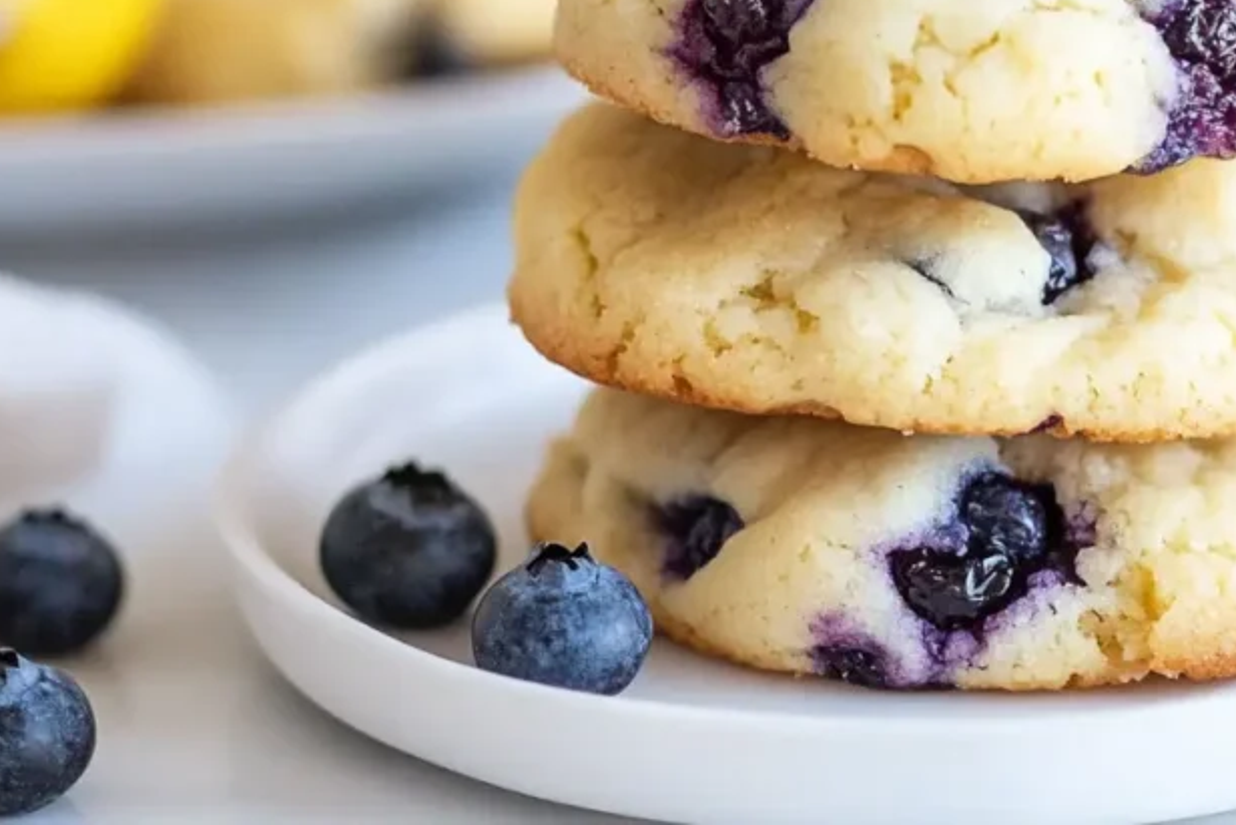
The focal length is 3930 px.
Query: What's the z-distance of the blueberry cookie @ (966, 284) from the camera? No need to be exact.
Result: approx. 0.31 m
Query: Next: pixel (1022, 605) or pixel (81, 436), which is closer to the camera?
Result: pixel (1022, 605)
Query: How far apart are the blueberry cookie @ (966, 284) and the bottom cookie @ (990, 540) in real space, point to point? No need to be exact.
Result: approx. 0.02 m
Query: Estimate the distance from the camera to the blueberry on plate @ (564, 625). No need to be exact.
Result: approx. 0.31 m
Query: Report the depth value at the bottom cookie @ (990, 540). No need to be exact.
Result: approx. 0.32 m
